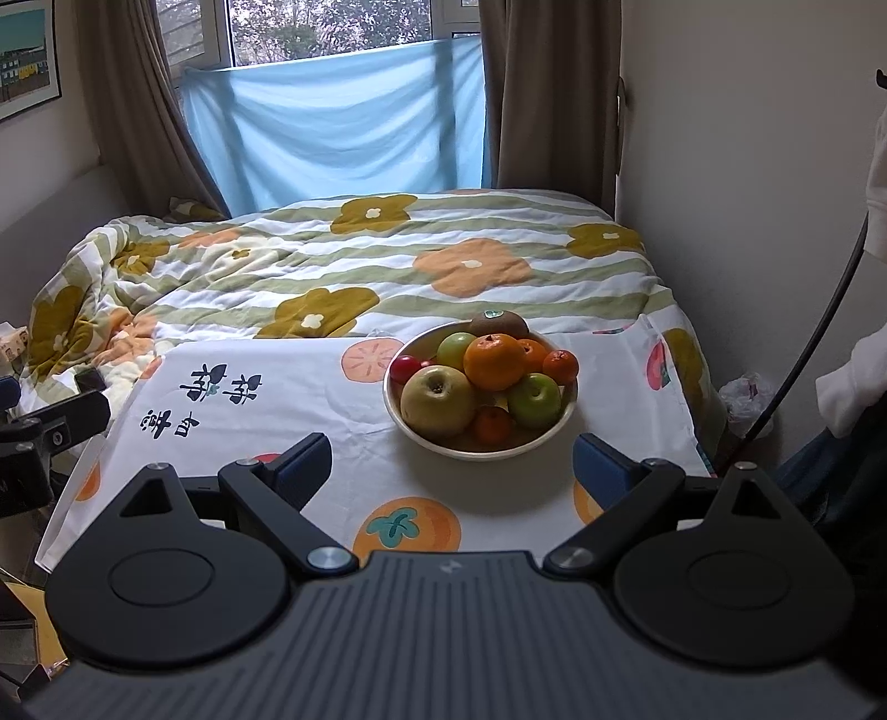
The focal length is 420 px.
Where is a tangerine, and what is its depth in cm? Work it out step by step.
Pixel: (494, 361)
Endpoints: (463, 362), (525, 362)
Span in the image = 525 − 463 = 62 px
Physical span ≈ 5.8 cm
Depth = focal length × physical span ÷ span in the image = 420 × 5.8 ÷ 62 = 39.3 cm
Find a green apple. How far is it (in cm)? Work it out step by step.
Pixel: (534, 401)
Endpoints: (533, 373), (533, 428)
Span in the image = 428 − 373 = 55 px
Physical span ≈ 5.2 cm
Depth = focal length × physical span ÷ span in the image = 420 × 5.2 ÷ 55 = 39.7 cm
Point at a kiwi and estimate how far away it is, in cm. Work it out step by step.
Pixel: (491, 321)
Endpoints: (471, 321), (526, 325)
Span in the image = √((526 − 471)² + (325 − 321)²) = 55 px
Physical span ≈ 6.2 cm
Depth = focal length × physical span ÷ span in the image = 420 × 6.2 ÷ 55 = 47.3 cm
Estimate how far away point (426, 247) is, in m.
1.104
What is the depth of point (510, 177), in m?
1.506
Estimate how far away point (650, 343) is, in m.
0.466
